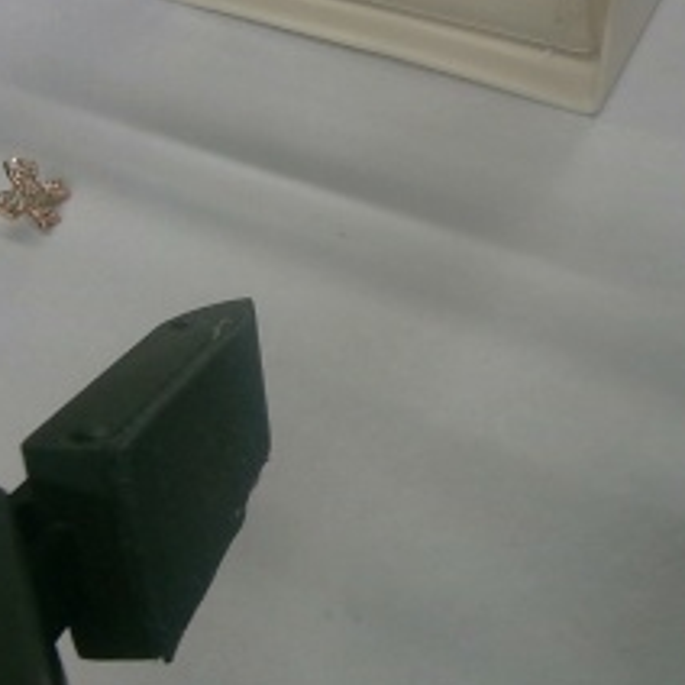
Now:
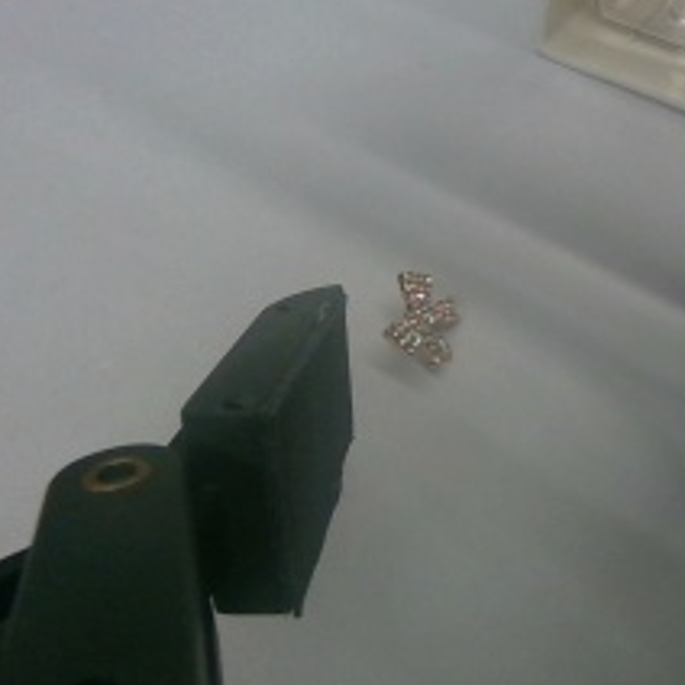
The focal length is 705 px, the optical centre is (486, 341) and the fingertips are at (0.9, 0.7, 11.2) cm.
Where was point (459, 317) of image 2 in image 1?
[71, 191]
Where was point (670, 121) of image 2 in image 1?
[271, 37]
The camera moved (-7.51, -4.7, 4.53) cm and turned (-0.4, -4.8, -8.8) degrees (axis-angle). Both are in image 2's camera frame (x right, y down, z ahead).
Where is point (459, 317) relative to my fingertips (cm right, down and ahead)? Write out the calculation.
Match in image 1: (71, 191)
Lens distortion: small
With the camera's turn undone = (71, 191) rotated by (0.4, 4.8, 8.8) degrees = (173, 137)
Disparity in x = 173 - 459 = -286 px
Pixels from centre = 173 - 486 = -313 px
Depth = (focal length * move right - pixels from centre * move ahead) / disparity = (705 * (-7.51) - (-313) * 4.53) / (-286) = (-5294.55 - (-1417.89)) / (-286) = -3876.66 / (-286) = 13.6 cm
Right of the camera = (x - centre x) * depth / focal length = (459 - 486) * 13.6 / 705 = -0.5 cm
Down from the camera = (y - centre y) * depth / focal length = (317 - 341) * 13.6 / 705 = -0.5 cm
From the fingertips = (right, down, depth) - fingertips = (-0.5, -0.5, 13.6) - (0.9, 0.7, 11.2) = (-1.4, -1.2, 2.4) cm
Between the fingers? no
